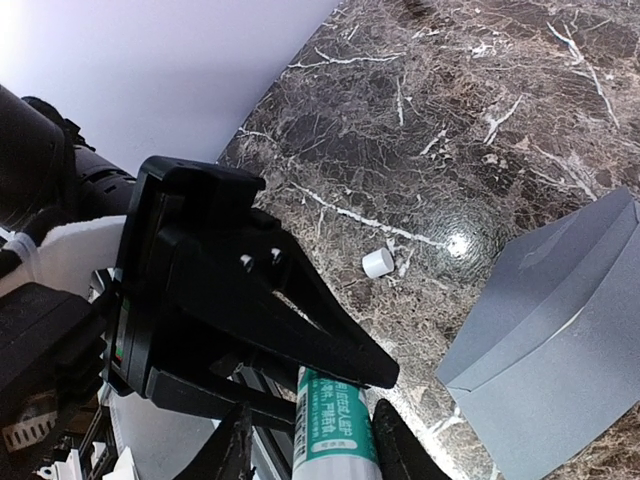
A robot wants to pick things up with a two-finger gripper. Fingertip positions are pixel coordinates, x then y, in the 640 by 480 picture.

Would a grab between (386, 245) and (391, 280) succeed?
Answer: Yes

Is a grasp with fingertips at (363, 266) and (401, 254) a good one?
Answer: Yes

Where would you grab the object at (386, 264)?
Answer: [[367, 288], [395, 242]]

